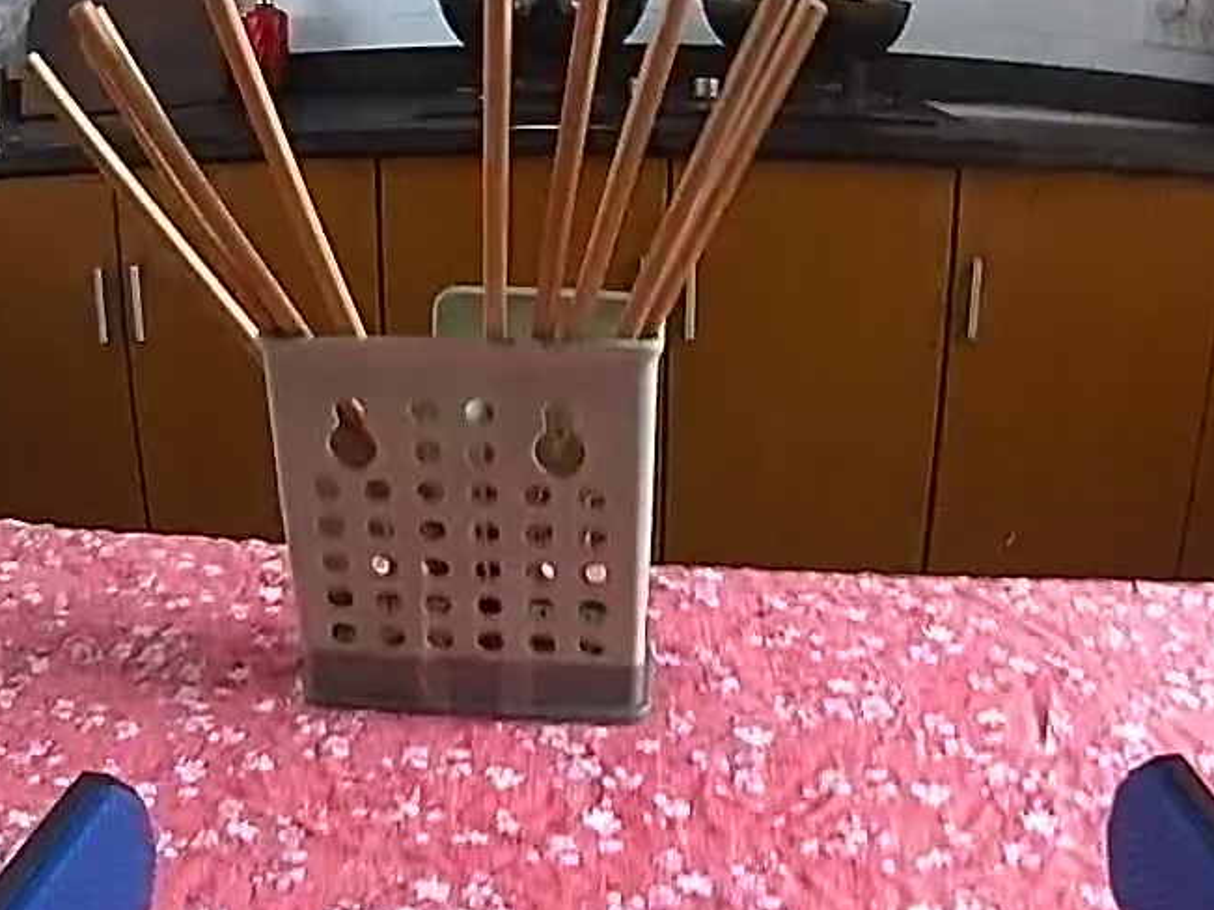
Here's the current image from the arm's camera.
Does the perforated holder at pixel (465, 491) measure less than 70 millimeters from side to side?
No
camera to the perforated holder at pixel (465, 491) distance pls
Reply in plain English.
The camera is separated from the perforated holder at pixel (465, 491) by 377 millimeters.
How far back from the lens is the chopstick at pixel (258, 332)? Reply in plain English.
Measured from the camera, the chopstick at pixel (258, 332) is 360 millimeters away.
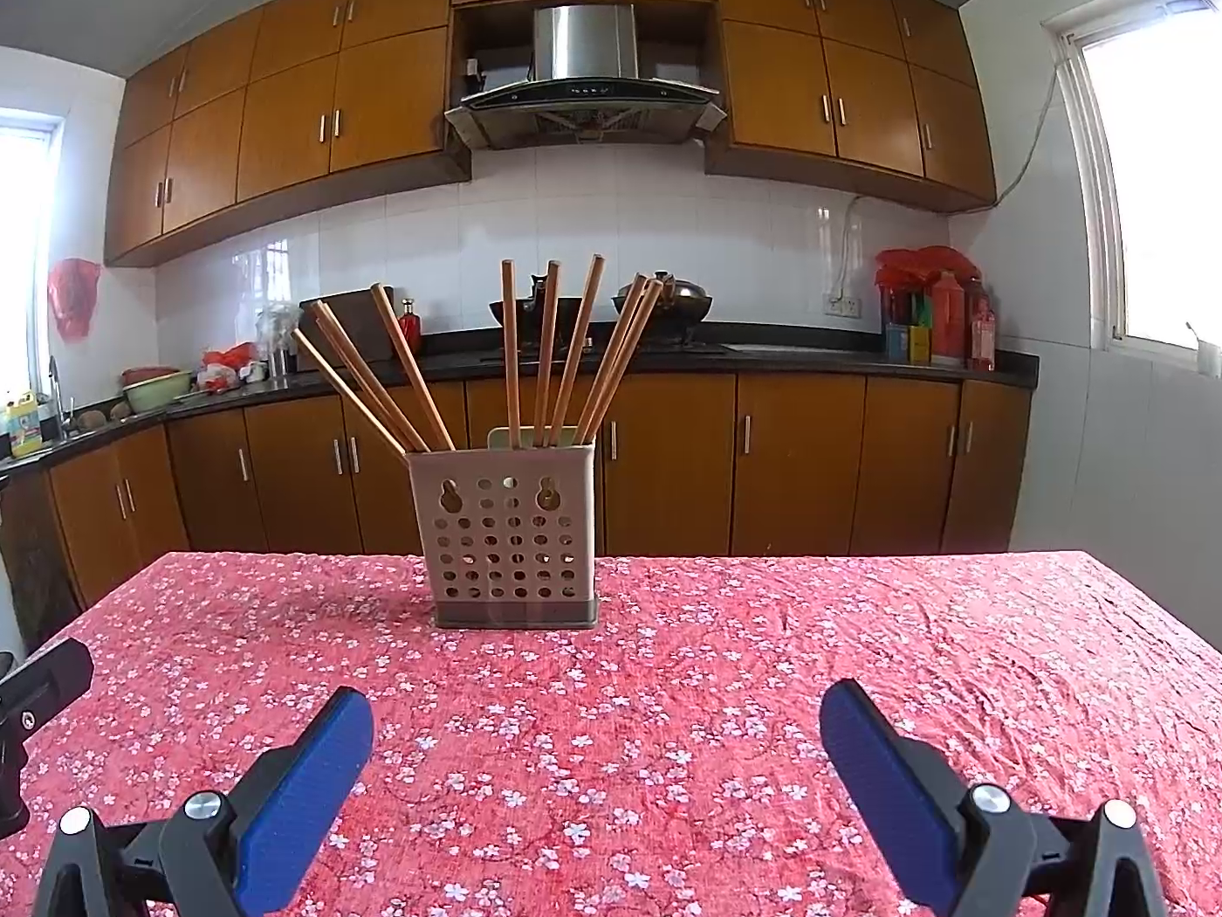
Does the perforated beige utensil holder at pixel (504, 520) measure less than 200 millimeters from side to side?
Yes
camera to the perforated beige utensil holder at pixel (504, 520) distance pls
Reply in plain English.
The camera is separated from the perforated beige utensil holder at pixel (504, 520) by 373 millimeters.
